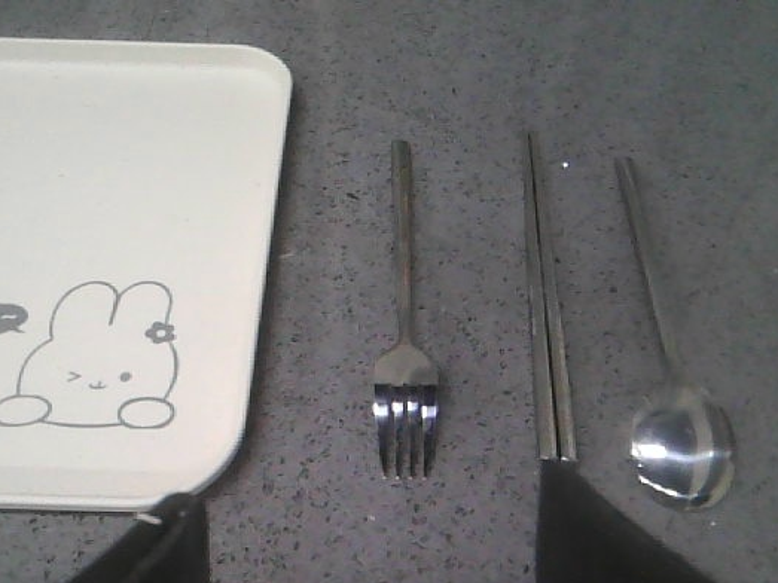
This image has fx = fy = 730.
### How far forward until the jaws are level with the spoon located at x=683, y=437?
The forward distance from the fingertips along the gripper's axis to the spoon located at x=683, y=437 is 14.4 centimetres.

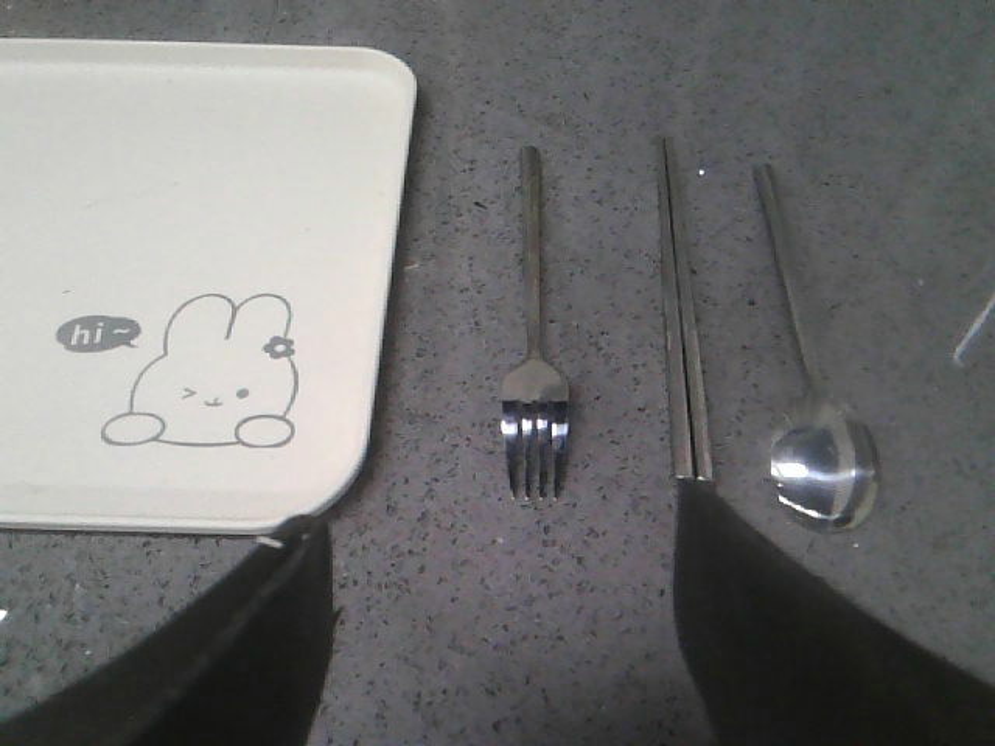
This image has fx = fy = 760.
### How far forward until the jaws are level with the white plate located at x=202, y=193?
The forward distance from the fingertips along the gripper's axis to the white plate located at x=202, y=193 is 25.4 centimetres.

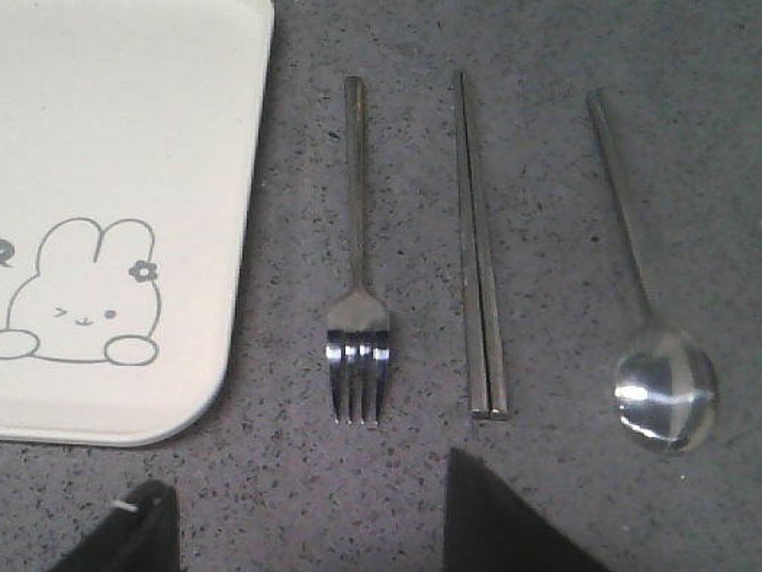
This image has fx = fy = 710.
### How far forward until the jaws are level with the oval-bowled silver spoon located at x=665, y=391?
The forward distance from the fingertips along the gripper's axis to the oval-bowled silver spoon located at x=665, y=391 is 14.5 centimetres.

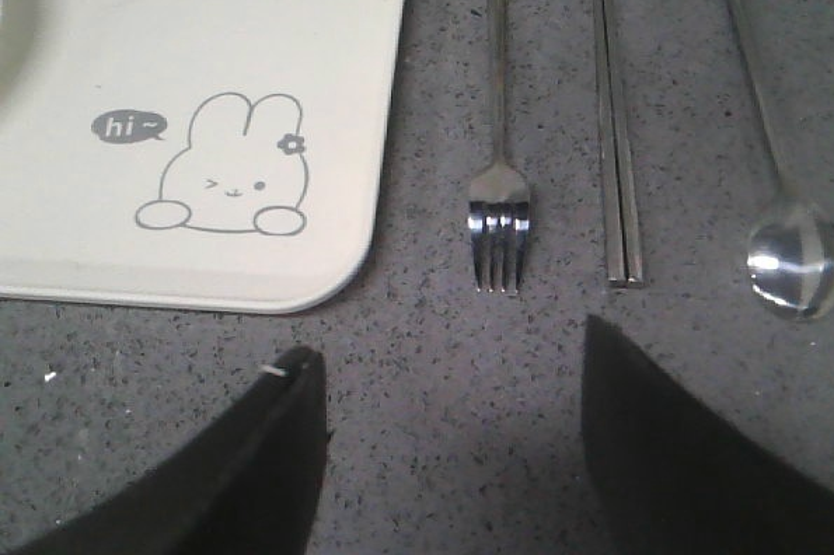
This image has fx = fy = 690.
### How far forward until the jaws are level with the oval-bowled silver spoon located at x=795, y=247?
The forward distance from the fingertips along the gripper's axis to the oval-bowled silver spoon located at x=795, y=247 is 15.0 centimetres.

